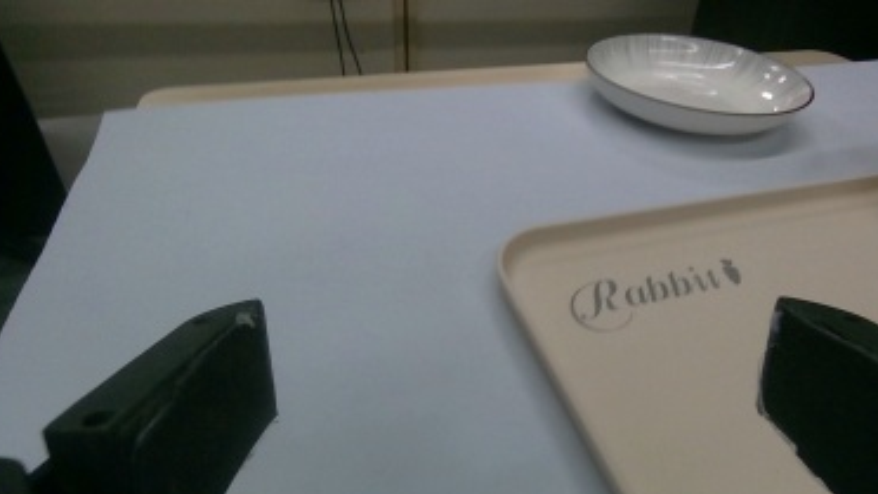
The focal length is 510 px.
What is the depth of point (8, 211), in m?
1.003
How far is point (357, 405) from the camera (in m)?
0.201
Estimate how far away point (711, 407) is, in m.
0.205
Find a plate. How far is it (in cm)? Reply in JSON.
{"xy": [692, 83], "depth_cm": 46.8}
